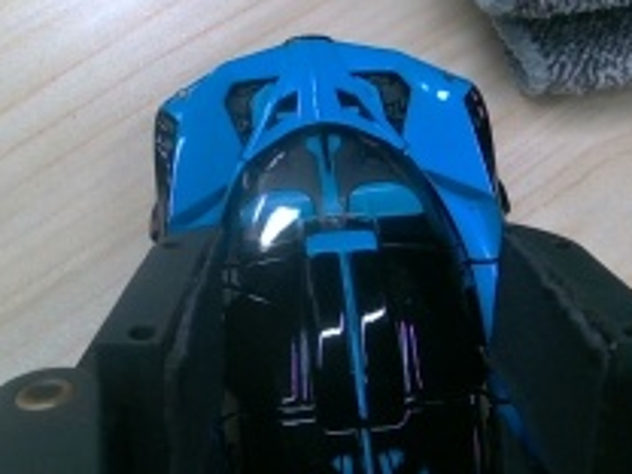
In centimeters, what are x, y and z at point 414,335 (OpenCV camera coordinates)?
(1.3, 1.3, 8.9)

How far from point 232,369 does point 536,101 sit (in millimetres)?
112

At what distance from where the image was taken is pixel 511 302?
87mm

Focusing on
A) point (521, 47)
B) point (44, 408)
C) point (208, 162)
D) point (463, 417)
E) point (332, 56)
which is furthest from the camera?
point (521, 47)

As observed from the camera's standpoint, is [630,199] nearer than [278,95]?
No

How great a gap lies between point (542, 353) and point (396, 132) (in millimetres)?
54

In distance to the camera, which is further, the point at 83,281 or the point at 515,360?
the point at 83,281

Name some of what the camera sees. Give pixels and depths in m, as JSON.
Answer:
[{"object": "car", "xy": [353, 305], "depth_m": 0.088}]

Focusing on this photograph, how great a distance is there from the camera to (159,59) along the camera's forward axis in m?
0.168

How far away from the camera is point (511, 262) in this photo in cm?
8.8

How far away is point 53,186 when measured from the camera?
0.150m

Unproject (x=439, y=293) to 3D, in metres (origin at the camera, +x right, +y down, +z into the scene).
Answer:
(0.017, 0.008, 0.093)

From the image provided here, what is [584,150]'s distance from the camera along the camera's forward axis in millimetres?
158

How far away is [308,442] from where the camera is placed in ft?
0.272

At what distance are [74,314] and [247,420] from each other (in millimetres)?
66

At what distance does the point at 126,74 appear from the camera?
16.5cm

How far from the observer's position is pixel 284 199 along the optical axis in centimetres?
10.6

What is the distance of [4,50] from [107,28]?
27mm
